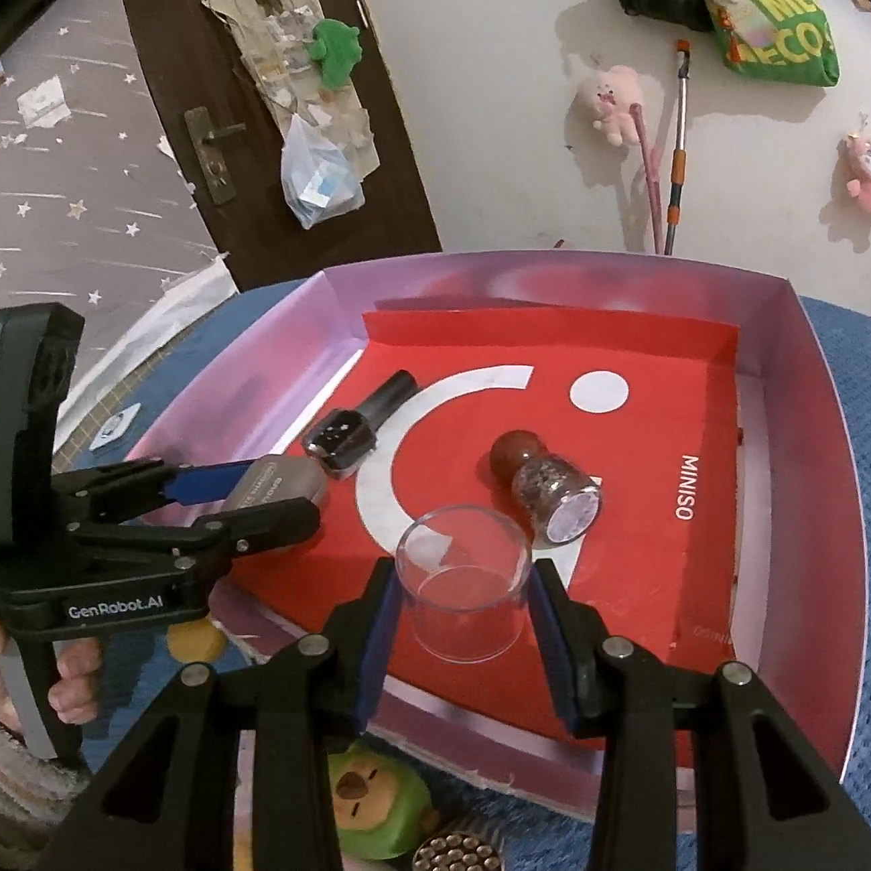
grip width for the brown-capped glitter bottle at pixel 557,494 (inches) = 1.0
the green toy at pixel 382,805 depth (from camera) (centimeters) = 8.9
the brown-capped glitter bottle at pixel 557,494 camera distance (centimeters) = 15.2
